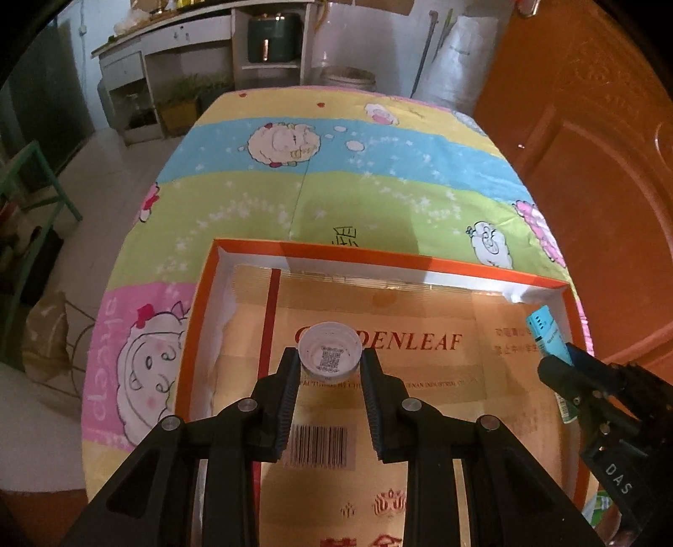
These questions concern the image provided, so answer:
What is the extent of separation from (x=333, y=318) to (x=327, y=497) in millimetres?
113

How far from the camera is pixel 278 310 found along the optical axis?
6.46 inches

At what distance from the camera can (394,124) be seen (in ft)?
1.014

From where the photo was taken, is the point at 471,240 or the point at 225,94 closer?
the point at 471,240

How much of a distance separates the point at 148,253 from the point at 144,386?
0.364 feet

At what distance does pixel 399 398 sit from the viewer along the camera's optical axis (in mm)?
79

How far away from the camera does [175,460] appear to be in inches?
1.79

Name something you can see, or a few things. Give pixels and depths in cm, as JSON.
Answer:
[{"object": "white bottle cap", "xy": [329, 354], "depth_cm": 12.5}, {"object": "orange box", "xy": [420, 262], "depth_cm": 16.2}, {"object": "orange-rimmed box", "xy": [378, 256], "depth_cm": 15.9}]

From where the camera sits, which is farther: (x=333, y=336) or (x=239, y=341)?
(x=239, y=341)

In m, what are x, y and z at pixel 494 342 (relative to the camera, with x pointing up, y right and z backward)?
(-0.042, 0.125, -0.169)

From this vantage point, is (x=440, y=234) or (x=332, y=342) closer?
(x=332, y=342)

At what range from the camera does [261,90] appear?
0.351 m

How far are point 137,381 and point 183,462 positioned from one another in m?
0.124

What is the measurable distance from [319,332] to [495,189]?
0.296 metres

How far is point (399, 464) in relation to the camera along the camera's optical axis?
0.125 meters

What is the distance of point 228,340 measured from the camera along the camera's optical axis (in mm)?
152

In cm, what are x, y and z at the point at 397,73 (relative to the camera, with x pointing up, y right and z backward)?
(136.0, 41.2, -118.9)

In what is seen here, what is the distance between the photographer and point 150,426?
0.391 feet
